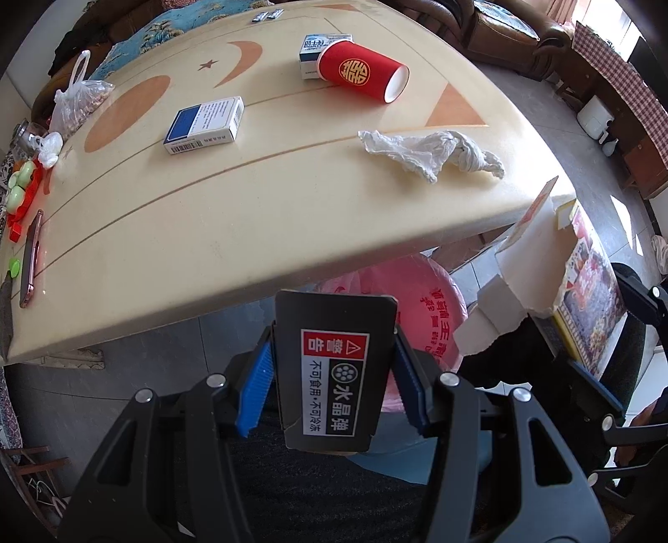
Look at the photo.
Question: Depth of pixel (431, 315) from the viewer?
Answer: 47.1 cm

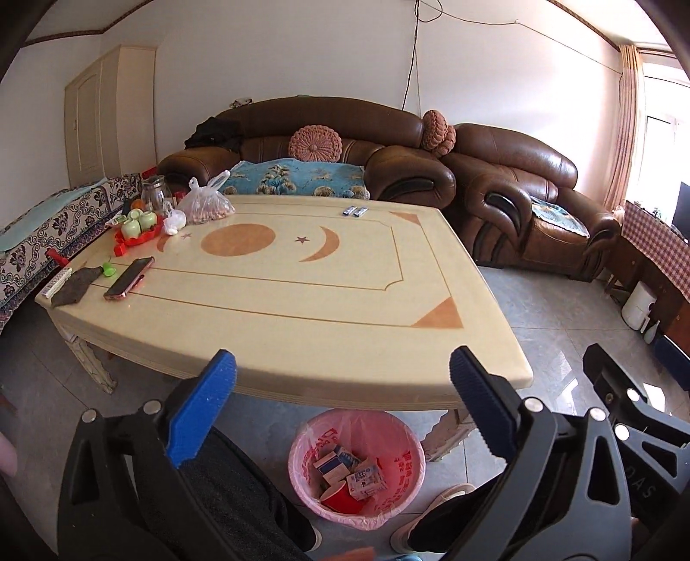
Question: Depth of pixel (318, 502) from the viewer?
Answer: 40.1 cm

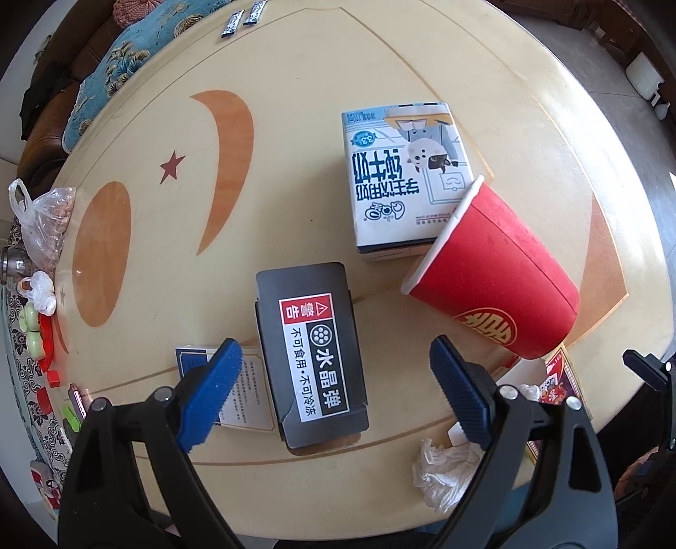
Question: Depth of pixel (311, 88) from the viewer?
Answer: 18.5 cm

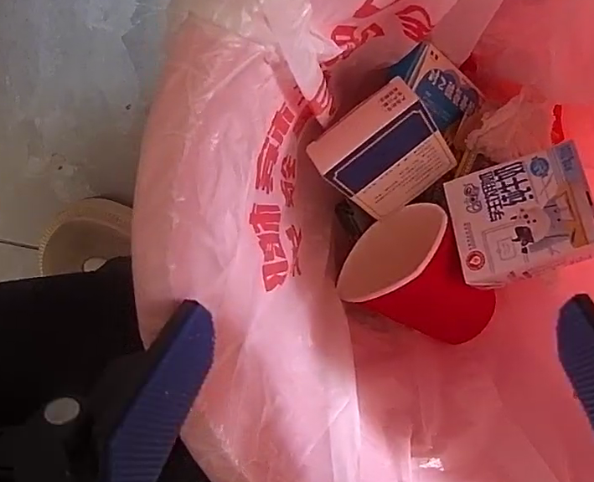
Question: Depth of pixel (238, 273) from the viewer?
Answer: 16.4 cm

